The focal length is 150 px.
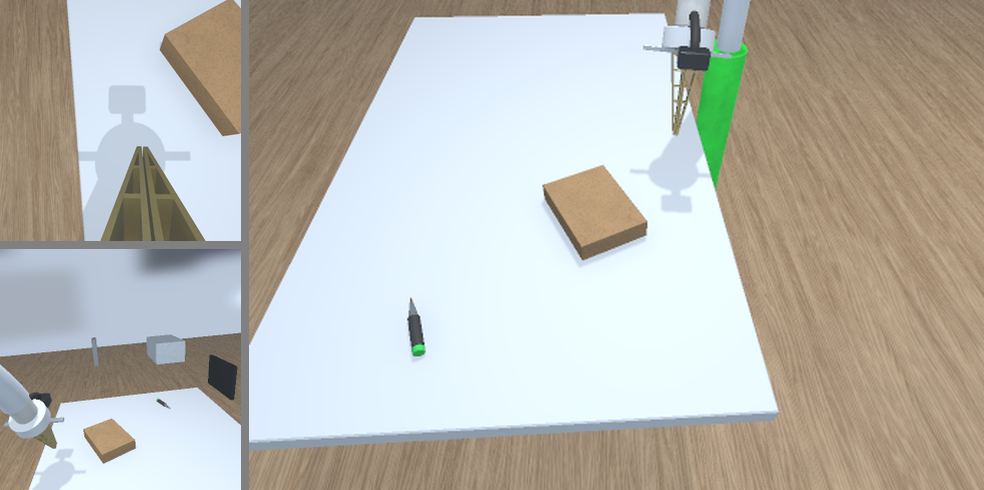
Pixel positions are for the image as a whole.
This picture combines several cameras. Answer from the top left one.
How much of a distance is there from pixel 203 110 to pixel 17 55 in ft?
3.52

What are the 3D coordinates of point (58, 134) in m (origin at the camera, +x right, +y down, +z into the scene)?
(-0.326, 0.074, 0.836)

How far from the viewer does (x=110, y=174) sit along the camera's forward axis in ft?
0.63

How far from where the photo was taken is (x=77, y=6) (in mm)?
239

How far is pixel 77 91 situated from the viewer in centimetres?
21.3

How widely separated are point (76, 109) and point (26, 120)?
0.78 metres

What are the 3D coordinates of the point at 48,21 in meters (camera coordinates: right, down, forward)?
(-0.437, -0.599, 0.968)

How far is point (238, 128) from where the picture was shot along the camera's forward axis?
16.3cm

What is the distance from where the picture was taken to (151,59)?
0.716 ft

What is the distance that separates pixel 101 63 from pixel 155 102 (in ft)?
0.31

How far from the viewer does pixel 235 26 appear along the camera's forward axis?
18.7cm

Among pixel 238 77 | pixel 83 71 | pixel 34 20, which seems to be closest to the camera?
pixel 238 77

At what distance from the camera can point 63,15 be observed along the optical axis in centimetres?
97.4

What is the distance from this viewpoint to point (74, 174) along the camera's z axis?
0.80 meters

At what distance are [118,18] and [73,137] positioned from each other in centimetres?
68.8

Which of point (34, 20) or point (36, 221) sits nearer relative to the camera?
point (36, 221)

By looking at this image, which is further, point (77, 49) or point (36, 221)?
point (36, 221)
